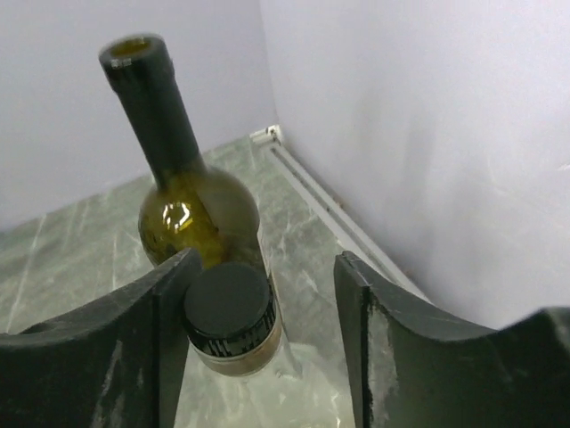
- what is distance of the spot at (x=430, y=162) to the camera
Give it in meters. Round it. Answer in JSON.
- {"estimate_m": 0.34}
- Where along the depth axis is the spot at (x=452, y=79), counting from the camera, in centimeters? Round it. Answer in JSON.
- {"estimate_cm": 29}
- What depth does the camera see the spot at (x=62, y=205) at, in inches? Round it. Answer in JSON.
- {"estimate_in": 22}
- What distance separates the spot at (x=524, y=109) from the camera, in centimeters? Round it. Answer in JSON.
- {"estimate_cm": 24}
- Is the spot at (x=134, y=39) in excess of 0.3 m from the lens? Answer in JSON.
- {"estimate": false}
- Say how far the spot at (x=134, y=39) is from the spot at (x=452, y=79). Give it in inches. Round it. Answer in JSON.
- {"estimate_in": 9}
